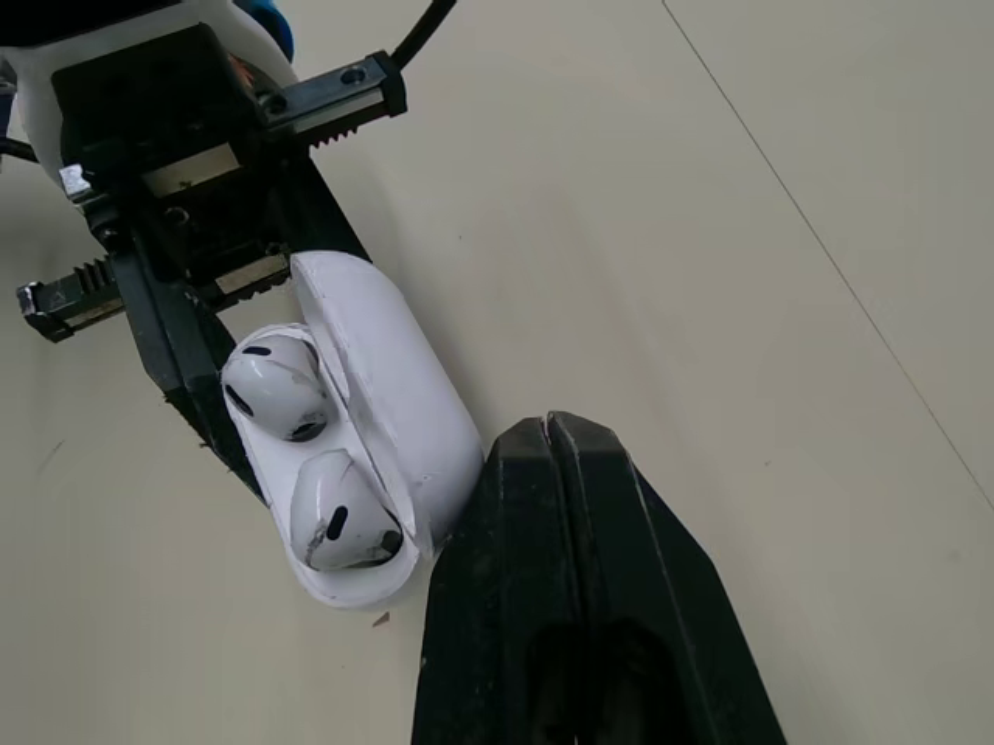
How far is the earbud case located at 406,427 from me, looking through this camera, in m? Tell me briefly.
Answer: The earbud case located at 406,427 sits 0.081 metres from the camera.
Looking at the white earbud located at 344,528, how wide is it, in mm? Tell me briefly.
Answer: The white earbud located at 344,528 measures 14 millimetres across.
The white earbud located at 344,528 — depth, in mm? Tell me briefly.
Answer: The white earbud located at 344,528 lies at roughly 86 millimetres from the camera.
